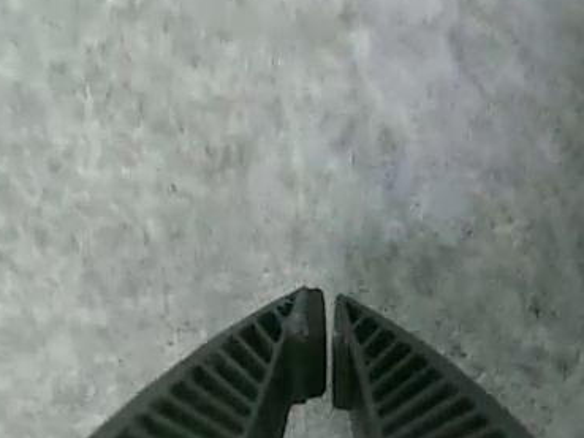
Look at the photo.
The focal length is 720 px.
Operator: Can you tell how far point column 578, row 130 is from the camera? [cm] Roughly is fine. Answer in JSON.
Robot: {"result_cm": 15}
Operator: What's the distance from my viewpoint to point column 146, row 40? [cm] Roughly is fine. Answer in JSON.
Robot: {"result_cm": 17}
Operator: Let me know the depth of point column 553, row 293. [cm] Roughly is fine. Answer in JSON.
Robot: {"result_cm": 15}
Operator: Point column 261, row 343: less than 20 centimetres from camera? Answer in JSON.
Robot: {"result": true}
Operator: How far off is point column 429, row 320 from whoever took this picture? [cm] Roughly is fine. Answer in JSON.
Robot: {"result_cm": 15}
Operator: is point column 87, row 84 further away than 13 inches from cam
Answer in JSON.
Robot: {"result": false}
